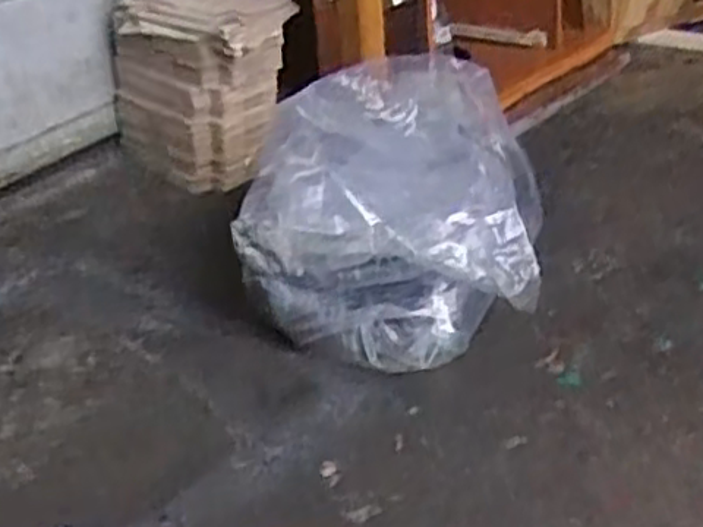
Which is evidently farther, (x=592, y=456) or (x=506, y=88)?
(x=506, y=88)

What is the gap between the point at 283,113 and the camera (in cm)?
136.3

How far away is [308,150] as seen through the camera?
1.36m

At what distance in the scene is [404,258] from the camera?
1.29 metres

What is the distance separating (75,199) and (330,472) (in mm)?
1025

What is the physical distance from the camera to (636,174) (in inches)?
76.08

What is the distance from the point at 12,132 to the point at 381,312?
0.91m

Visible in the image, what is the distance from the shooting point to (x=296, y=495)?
122.6cm

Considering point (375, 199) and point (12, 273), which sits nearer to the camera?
point (375, 199)

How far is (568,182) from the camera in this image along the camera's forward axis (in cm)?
192.3

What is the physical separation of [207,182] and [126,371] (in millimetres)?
603

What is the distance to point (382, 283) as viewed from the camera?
132.9 centimetres

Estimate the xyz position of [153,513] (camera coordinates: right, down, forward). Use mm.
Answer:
(-252, 318, 1193)

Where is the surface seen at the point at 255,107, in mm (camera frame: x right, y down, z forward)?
(-195, -318, 1901)

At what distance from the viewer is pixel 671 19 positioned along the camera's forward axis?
8.481 ft

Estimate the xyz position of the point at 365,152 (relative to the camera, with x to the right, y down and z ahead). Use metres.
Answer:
(0.022, -0.170, 1.425)

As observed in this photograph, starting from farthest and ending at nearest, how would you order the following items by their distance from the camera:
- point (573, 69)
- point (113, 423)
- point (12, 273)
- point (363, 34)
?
1. point (573, 69)
2. point (363, 34)
3. point (12, 273)
4. point (113, 423)

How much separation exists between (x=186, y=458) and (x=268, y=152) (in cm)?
46.9

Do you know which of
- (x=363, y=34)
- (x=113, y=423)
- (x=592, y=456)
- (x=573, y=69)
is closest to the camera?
(x=592, y=456)

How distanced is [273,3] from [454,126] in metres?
0.55

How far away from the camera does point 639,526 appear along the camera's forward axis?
1.12 meters

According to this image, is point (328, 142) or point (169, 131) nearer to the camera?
point (328, 142)

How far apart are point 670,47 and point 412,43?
1.02 meters
